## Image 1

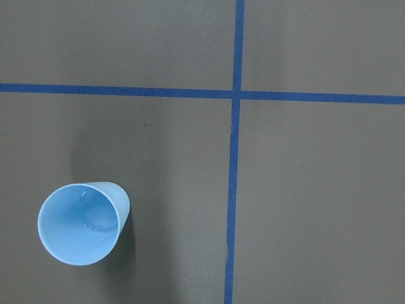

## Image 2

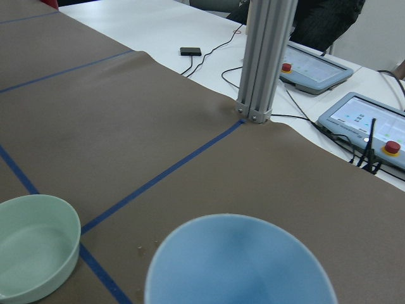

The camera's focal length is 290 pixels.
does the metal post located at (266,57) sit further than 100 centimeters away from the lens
No.
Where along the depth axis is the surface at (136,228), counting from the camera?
35.1 centimeters.
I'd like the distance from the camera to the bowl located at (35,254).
31.5 centimeters.
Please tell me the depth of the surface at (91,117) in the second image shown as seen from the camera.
49.9 centimeters.
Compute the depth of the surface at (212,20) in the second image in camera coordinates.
100.7 centimeters.
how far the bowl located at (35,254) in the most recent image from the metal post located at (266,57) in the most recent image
40.9 centimeters.
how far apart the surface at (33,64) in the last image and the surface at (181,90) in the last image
32.2 centimeters.
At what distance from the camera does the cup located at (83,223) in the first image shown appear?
33.6 centimeters.
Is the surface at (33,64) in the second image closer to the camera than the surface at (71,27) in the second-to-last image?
No.
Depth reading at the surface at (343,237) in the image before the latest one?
35.7 centimeters.
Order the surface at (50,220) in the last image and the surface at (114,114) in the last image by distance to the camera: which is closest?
The surface at (50,220) in the last image.
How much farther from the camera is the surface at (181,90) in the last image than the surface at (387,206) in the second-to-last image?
22.1 centimeters.
